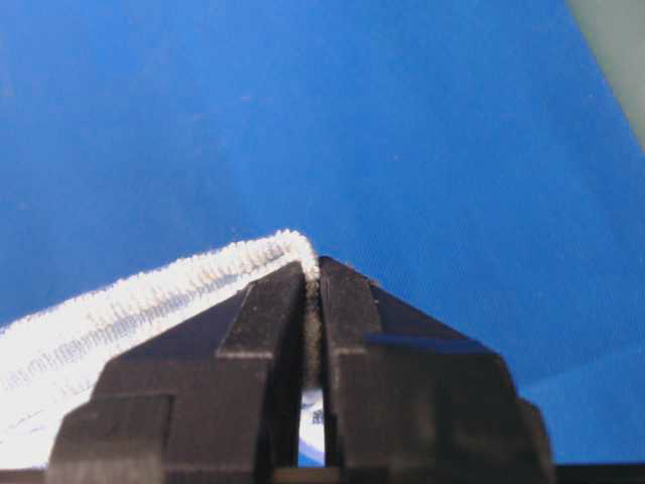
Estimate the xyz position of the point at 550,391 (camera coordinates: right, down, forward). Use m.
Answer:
(0.097, 0.058, 0.272)

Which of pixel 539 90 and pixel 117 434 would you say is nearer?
pixel 117 434

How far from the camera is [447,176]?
302 mm

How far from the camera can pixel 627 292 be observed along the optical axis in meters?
0.289

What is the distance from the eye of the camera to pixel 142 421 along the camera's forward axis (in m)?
0.070

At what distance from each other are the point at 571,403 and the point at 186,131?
206 millimetres

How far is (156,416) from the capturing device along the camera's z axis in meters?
0.070

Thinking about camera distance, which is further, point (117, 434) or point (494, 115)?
point (494, 115)

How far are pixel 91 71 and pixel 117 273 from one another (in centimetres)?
10.3

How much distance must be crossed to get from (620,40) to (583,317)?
146 millimetres

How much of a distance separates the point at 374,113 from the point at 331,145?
0.028m

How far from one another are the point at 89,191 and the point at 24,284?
0.049 metres

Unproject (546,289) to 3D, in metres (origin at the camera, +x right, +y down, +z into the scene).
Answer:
(0.100, 0.017, 0.287)

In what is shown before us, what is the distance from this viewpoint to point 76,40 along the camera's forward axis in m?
0.315

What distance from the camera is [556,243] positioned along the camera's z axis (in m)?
0.295

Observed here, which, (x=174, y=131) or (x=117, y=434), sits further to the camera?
(x=174, y=131)

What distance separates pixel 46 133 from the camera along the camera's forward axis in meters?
0.298

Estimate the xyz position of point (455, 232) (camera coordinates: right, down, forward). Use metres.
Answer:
(0.061, -0.008, 0.293)

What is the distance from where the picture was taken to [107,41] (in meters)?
0.316

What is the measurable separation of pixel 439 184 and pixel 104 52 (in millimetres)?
172

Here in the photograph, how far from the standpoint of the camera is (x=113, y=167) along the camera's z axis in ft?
0.963
